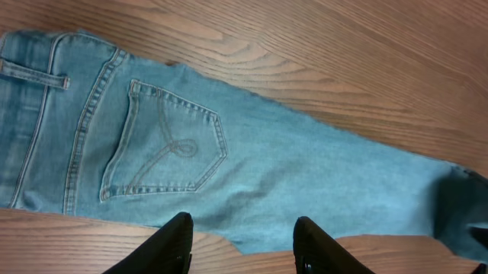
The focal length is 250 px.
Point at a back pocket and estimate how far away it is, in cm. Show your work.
Position in the image: (170, 154)
Edges: (120, 140), (215, 169)
Span in the image = √((215 - 120)² + (169 - 140)²) = 99 px
Actual span ≈ 12.4 cm
Distance from the camera = focal length × actual span / span in the image = 250 × 12.4 / 99 = 31.3 cm
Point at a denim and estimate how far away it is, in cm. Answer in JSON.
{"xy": [139, 141], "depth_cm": 29.2}
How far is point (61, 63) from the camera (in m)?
0.226
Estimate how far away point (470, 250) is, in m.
0.443
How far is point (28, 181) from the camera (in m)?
0.251
